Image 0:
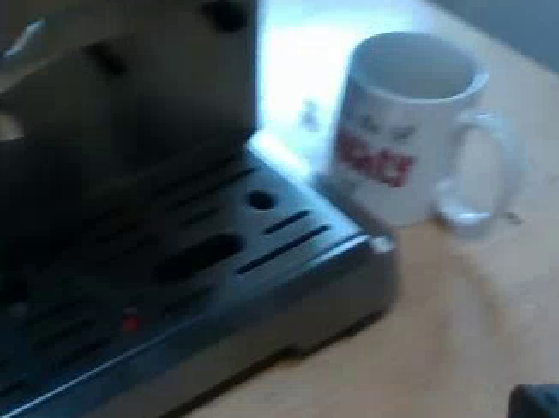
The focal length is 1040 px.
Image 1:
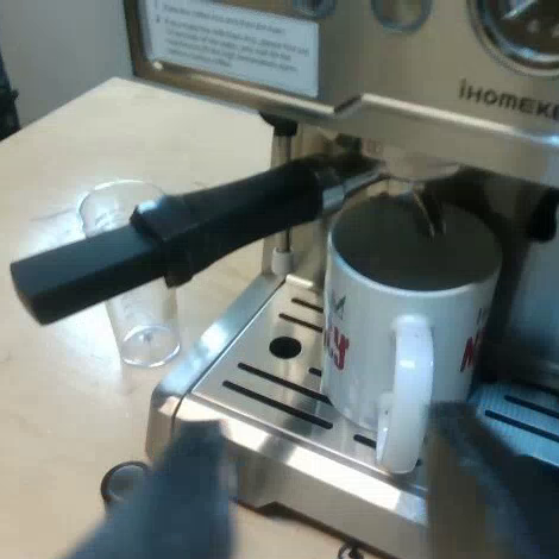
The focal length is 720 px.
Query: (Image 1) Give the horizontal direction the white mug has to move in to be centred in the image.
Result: Left.
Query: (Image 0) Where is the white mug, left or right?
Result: Right.
